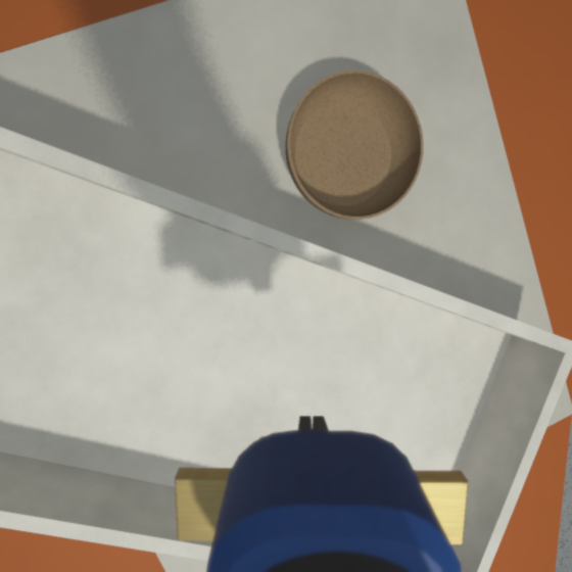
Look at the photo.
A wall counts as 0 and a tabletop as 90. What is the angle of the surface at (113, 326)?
90°
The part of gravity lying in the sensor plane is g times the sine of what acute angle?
14°
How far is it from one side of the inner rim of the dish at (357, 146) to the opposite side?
8.3 centimeters
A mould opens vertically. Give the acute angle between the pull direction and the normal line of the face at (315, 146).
0°
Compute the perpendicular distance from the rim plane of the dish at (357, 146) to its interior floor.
2.4 centimeters
